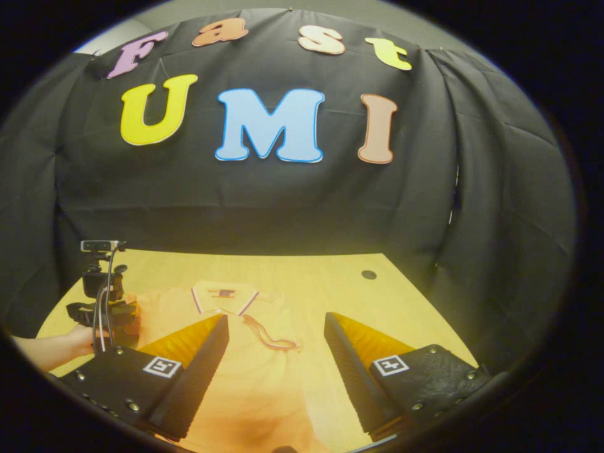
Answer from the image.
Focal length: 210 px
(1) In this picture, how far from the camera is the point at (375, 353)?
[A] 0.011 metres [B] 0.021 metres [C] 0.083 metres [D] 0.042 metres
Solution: C
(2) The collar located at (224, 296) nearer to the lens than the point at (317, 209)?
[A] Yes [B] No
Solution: A
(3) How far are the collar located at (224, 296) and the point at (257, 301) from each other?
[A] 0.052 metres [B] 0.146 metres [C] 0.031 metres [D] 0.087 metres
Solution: D
